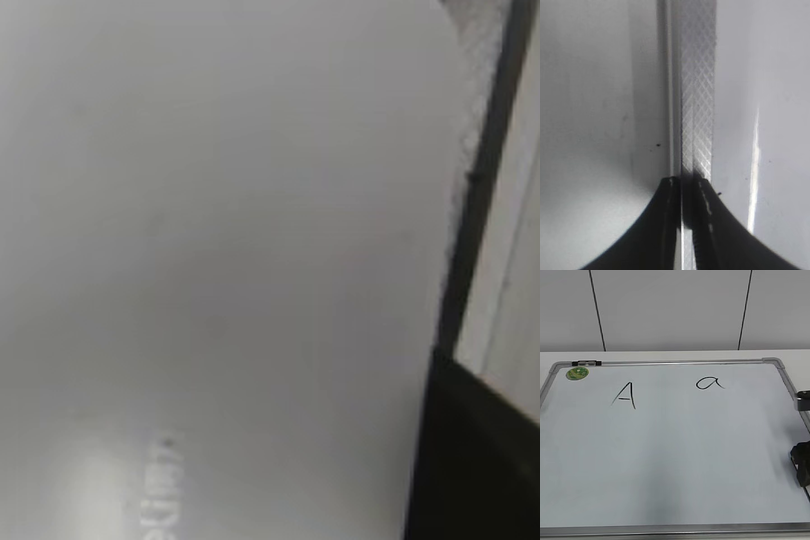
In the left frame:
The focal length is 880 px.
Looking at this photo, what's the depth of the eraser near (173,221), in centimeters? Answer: It's 9.5 cm away.
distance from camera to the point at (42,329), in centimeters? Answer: Around 9.6 cm.
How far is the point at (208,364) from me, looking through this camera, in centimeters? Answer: Around 9.9 cm.
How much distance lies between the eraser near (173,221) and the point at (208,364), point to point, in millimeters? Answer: Best guess: 17 mm.
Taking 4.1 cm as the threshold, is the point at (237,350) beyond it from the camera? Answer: Yes
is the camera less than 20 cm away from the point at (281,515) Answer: Yes
